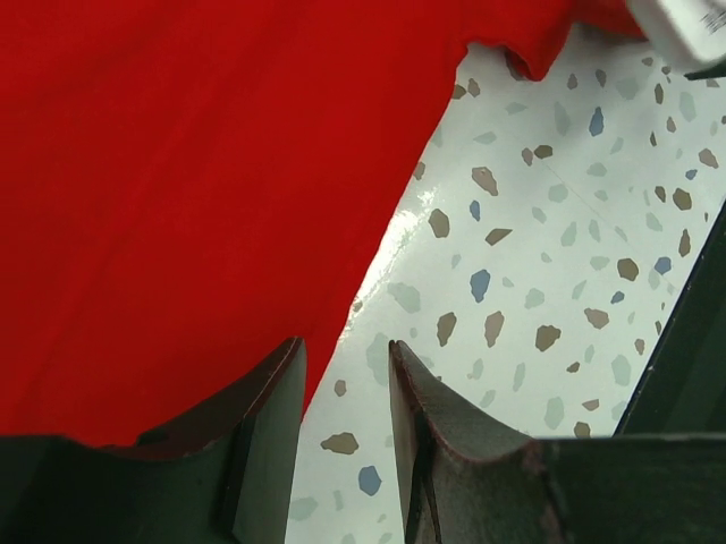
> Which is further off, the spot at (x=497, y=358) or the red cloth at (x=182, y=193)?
The spot at (x=497, y=358)
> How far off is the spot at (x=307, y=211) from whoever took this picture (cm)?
21.6 cm
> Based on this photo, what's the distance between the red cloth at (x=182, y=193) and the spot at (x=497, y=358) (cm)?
18.7 cm
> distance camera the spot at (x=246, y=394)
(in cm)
9.4 cm
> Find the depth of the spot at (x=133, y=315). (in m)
0.190 m
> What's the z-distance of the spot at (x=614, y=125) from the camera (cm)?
28.4 cm
